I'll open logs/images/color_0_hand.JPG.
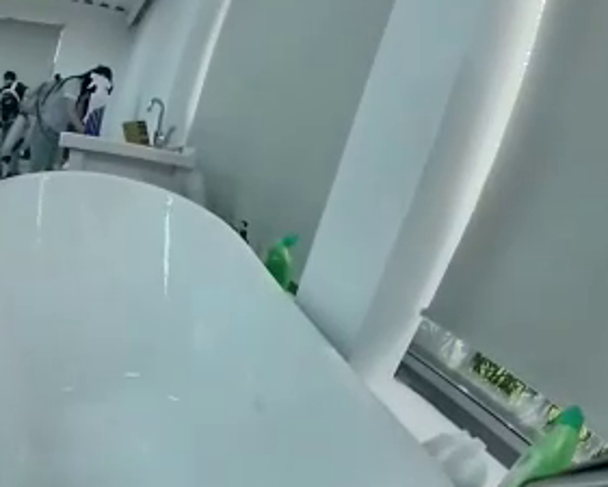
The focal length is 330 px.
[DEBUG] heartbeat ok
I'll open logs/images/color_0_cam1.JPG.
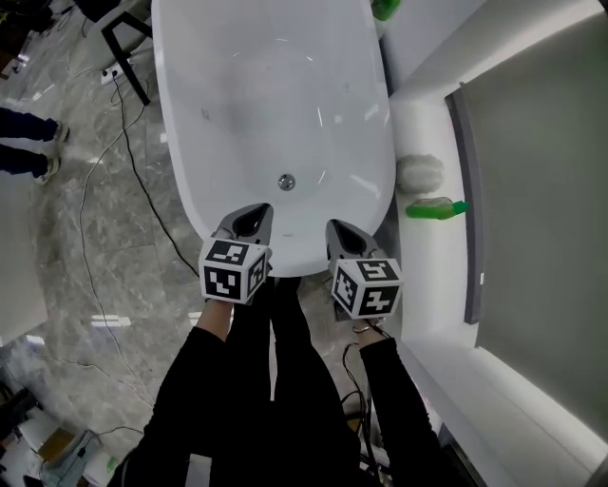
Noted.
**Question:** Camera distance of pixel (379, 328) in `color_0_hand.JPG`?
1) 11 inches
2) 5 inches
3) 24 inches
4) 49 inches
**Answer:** 3) 24 inches

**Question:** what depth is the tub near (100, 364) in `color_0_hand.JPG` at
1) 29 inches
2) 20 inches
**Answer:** 1) 29 inches

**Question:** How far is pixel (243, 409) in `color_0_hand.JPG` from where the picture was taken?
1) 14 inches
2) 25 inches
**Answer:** 2) 25 inches

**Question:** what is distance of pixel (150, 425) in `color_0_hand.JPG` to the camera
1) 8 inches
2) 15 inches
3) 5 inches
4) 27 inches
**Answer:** 4) 27 inches

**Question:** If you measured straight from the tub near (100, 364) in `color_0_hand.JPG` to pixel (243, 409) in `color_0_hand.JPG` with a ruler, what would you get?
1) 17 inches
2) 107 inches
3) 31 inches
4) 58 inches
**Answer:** 1) 17 inches

